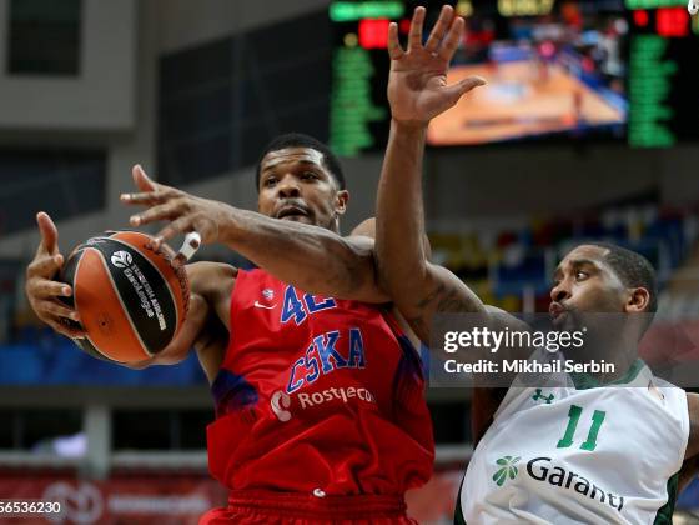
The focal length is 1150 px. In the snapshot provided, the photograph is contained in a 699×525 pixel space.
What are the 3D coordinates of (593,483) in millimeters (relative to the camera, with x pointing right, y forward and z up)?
(609, 2854, -549)

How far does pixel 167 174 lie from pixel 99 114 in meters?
1.10

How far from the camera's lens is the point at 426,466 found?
316 centimetres

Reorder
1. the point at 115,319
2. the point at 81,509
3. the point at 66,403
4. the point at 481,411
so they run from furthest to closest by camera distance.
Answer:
the point at 66,403 > the point at 81,509 > the point at 481,411 > the point at 115,319

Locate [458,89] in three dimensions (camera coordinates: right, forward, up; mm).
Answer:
(265, 2777, 419)

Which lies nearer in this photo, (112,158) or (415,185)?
(415,185)

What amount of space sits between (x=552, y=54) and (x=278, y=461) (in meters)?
8.58

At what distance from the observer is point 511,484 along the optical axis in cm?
288

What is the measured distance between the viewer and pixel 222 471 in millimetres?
3207

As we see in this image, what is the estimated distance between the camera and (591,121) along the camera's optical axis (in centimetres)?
1078

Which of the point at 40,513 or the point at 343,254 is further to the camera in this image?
the point at 40,513

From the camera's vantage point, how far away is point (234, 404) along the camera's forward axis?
125 inches

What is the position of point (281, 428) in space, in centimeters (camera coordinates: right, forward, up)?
(-18, 308, -44)

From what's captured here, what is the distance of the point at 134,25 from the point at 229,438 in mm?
11831

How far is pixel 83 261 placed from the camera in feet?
8.66

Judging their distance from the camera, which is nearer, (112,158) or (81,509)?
(81,509)

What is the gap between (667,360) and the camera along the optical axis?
3.18 m

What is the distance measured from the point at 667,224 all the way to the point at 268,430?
10.5 m

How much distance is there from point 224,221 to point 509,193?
12.1 metres

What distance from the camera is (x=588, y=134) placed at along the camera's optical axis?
1079 cm

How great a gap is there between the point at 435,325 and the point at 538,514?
543 mm

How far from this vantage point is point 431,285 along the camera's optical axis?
2.93m

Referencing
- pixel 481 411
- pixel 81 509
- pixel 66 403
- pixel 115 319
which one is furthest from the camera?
pixel 66 403
